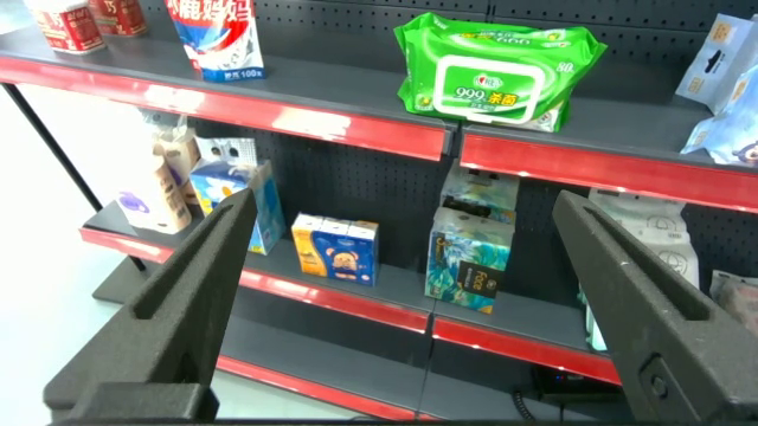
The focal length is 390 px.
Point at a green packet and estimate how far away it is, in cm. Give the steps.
Pixel: (495, 72)
Endpoints: (407, 64), (578, 80)
Span in pixels = sqrt((578 - 407)**2 + (80 - 64)**2) = 172 px
Actual span ~ 18.8 cm
Depth = focal length * actual span / span in pixels = 390 * 18.8 / 172 = 42.6 cm
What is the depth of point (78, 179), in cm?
110.5
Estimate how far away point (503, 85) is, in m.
0.43
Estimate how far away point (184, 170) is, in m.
0.86
